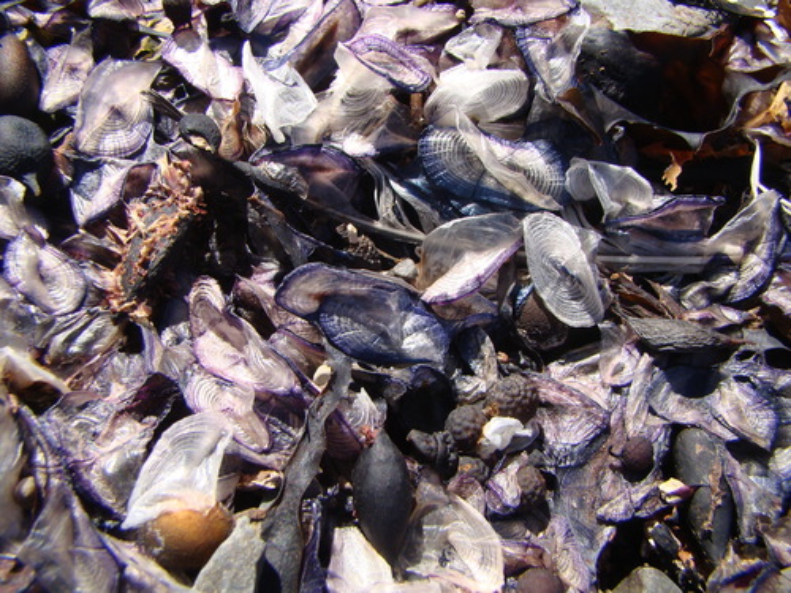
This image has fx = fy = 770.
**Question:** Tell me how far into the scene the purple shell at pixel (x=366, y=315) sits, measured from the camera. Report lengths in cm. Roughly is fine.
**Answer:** 22 cm

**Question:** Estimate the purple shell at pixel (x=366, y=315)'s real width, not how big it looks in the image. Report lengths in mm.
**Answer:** 24 mm

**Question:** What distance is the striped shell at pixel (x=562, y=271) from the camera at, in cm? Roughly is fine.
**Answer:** 23 cm

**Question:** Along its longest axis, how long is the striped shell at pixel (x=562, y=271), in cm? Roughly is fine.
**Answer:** 4 cm

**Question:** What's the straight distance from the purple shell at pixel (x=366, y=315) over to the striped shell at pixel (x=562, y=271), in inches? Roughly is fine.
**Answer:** 2 in

